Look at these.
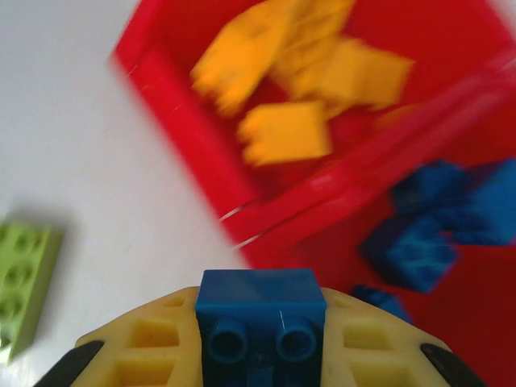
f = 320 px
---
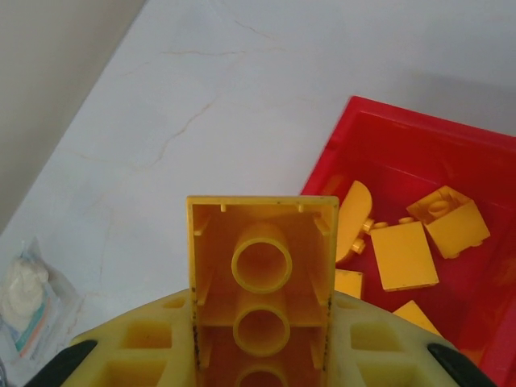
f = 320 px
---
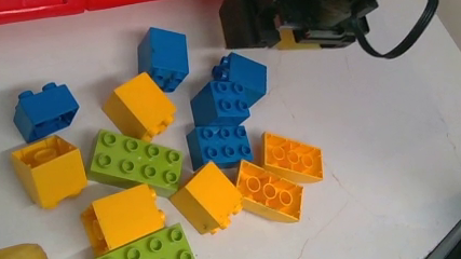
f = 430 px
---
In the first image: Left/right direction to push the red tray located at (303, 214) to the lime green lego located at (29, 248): left.
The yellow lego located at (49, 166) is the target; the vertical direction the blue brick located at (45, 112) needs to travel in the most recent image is down.
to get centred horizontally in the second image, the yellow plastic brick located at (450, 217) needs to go left.
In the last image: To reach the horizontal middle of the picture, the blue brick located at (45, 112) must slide right.
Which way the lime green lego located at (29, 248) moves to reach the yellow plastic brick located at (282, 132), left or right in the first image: right.
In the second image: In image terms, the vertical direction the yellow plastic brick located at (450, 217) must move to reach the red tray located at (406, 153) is up.
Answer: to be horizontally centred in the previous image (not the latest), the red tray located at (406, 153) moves left.
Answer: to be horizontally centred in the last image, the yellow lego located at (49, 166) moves right.
